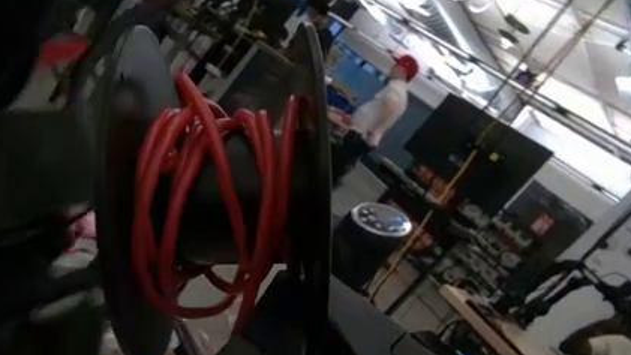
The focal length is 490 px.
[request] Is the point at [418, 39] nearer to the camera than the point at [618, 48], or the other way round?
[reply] point at [618, 48]
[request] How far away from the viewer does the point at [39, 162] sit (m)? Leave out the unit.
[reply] 0.14
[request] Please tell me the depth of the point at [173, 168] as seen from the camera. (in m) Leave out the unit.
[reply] 0.11
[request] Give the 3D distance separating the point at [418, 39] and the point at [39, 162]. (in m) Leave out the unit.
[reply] 5.45
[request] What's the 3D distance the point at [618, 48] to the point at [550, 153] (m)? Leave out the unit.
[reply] 2.31
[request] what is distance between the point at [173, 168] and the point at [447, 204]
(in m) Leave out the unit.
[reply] 2.59
